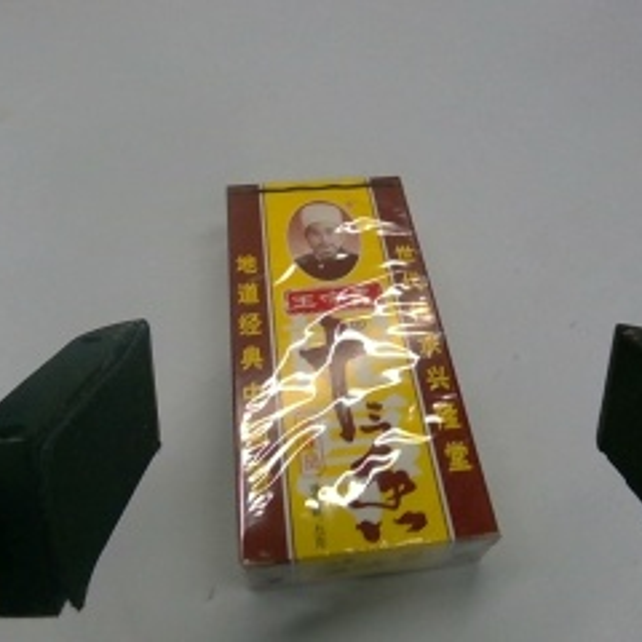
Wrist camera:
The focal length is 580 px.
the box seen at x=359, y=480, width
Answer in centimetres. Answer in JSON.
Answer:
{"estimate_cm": 5.8}
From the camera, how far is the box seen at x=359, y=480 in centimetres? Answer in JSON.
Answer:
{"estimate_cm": 13.6}
